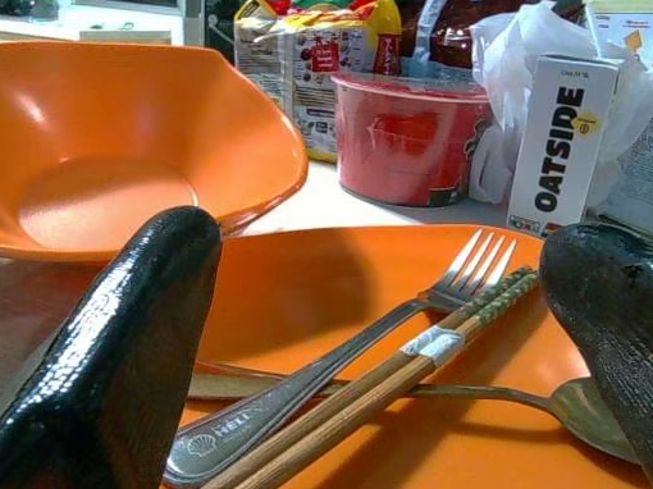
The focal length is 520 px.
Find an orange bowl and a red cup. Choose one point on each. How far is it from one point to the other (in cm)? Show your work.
Orange bowl: at (99, 137), depth ≈ 31.2 cm
Red cup: at (409, 132), depth ≈ 35.7 cm
Offset across the image ≈ 19.3 cm
Depth offset = 35.7 - 31.2 = 4.5 cm
Straight-line distance = √(offset across the image² + depth offset²) = √(19.3² + 4.5²) = 19.8 cm
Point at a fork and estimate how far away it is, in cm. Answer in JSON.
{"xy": [215, 442], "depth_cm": 13.8}
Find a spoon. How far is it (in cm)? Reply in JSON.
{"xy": [576, 406], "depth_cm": 16.5}
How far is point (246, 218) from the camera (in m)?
0.206
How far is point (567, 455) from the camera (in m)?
0.155
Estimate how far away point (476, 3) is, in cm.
44.9
